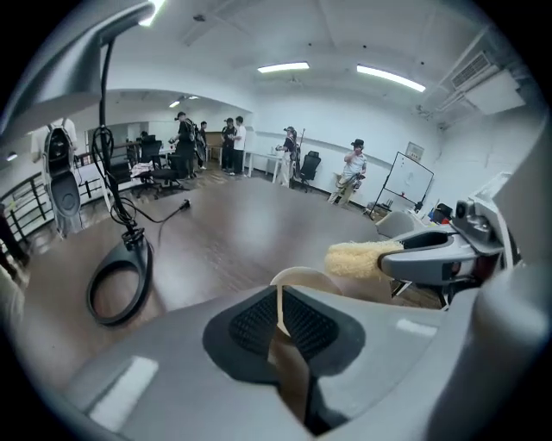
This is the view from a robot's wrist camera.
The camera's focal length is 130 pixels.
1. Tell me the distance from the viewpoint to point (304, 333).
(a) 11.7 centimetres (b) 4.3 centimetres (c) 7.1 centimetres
(c) 7.1 centimetres
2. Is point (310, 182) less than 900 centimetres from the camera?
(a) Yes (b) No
(a) Yes
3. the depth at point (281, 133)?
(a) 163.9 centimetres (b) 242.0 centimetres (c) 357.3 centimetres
(c) 357.3 centimetres
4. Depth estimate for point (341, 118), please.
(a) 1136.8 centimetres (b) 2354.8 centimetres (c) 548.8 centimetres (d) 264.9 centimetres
(d) 264.9 centimetres
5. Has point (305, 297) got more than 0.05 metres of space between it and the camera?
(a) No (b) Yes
(b) Yes
